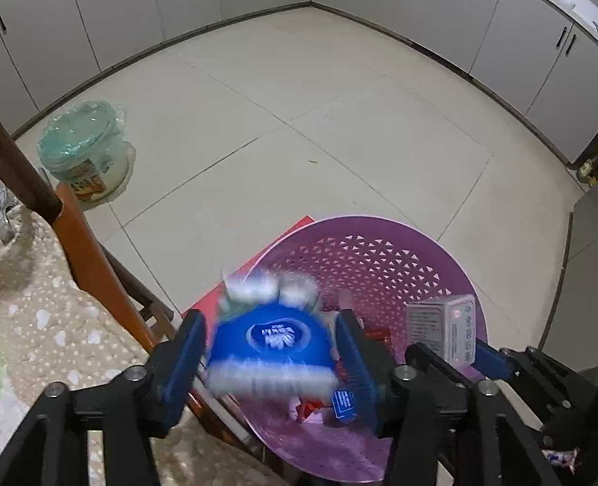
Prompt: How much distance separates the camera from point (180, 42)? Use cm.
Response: Maybe 121.7cm.

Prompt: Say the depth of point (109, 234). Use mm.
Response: That's 672mm.

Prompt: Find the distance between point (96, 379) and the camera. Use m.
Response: It's 0.146m away.

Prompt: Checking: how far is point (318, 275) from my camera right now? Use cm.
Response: Somewhere near 32.2cm.

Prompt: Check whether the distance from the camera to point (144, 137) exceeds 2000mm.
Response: Nope

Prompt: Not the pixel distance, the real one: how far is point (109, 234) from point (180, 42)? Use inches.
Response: The distance is about 47.8in.

